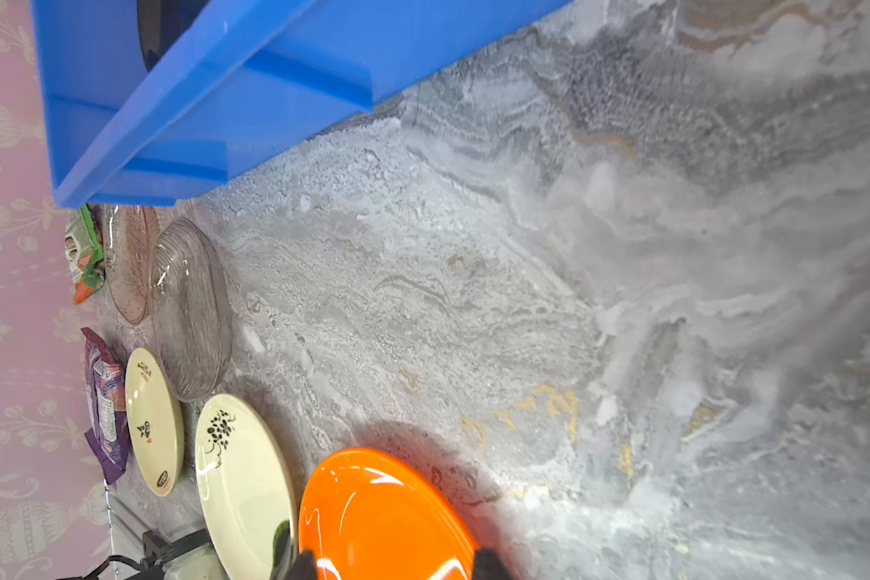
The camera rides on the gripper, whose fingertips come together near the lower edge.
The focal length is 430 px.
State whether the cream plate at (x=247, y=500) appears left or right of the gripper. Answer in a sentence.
With the gripper as reference, the cream plate at (x=247, y=500) sits to the left.
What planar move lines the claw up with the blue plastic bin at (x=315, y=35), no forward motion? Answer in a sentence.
For a straight-on approach to the blue plastic bin at (x=315, y=35), shift the end effector 1.0 inches left and 4.2 inches up.
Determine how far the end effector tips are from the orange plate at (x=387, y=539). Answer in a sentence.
Distance from the claw tips to the orange plate at (x=387, y=539) is estimated at 6.2 inches.
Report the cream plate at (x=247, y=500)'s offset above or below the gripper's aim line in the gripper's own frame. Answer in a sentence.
The up/down offset of the cream plate at (x=247, y=500) from the tool axis, in the gripper frame, is 7.7 inches down.
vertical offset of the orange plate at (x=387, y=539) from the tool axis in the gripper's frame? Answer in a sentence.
In the tool frame, the vertical correction needed to align with the orange plate at (x=387, y=539) is 4.7 inches down.
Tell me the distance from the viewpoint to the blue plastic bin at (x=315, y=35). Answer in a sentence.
The scene depth at the blue plastic bin at (x=315, y=35) is 5.9 inches.
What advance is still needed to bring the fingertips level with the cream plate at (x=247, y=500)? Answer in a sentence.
The remaining forward travel before the fingers are even with the cream plate at (x=247, y=500) is 7.9 inches.
